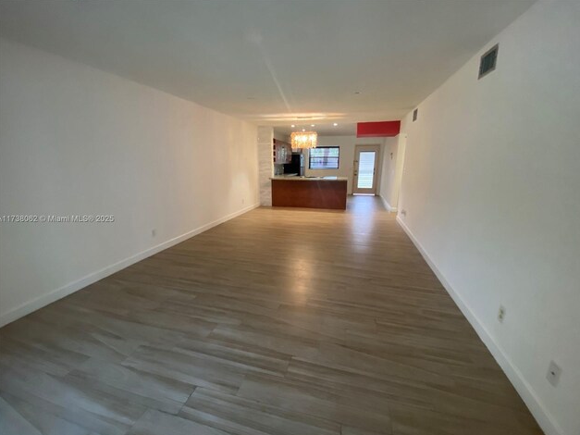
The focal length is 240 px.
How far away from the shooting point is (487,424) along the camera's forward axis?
1.32 m

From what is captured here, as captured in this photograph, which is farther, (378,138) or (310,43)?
(378,138)

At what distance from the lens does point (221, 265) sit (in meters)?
3.34

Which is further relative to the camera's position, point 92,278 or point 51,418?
point 92,278

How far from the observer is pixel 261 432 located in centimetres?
129

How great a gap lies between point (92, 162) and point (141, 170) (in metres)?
0.67

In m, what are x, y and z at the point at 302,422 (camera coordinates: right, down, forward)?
(0.07, 1.13, 1.34)

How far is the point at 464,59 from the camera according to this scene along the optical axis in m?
2.44

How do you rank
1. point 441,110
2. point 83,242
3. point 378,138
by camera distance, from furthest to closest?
point 378,138
point 441,110
point 83,242

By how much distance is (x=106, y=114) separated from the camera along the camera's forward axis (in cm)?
285

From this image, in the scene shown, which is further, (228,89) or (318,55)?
(228,89)

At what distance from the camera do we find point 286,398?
1.48 meters

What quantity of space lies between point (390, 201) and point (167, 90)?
5973 mm

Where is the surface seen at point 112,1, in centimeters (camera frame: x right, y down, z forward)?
(-113, -137, 157)

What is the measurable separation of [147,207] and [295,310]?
264 centimetres

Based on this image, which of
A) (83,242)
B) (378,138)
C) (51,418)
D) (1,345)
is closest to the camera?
(51,418)

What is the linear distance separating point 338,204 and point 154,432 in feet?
21.0

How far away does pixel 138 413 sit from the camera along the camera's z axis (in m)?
1.39

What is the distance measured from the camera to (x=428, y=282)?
2864mm

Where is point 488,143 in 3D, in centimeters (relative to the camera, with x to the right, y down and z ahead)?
(164, -60, 200)

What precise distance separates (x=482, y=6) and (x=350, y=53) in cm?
99

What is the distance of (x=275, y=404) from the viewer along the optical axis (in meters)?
1.44

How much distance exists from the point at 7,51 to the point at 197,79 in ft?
5.22
